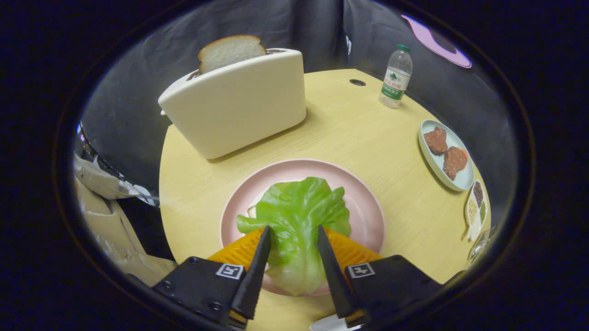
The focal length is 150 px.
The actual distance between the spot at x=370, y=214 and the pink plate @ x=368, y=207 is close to 1.2cm.
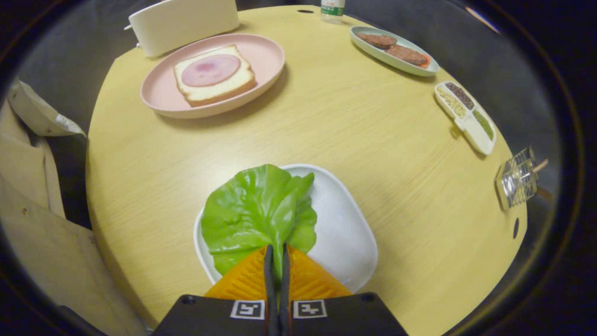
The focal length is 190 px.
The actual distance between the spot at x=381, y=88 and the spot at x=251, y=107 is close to 19.7cm.
